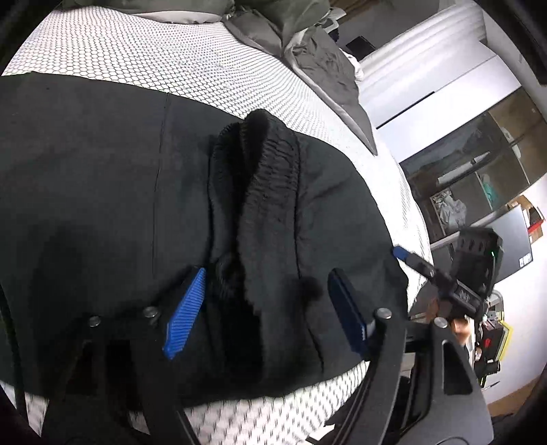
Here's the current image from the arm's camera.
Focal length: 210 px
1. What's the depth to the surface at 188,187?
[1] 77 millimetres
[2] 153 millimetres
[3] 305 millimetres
2
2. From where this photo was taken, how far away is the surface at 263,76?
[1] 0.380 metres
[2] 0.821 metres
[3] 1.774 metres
1
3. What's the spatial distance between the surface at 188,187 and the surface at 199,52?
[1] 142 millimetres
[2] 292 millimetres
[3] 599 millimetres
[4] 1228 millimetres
2
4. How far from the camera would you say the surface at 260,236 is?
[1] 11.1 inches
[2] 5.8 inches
2
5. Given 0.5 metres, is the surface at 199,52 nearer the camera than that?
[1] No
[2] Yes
2
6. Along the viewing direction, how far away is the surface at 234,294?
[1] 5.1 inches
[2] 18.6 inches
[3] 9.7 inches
1
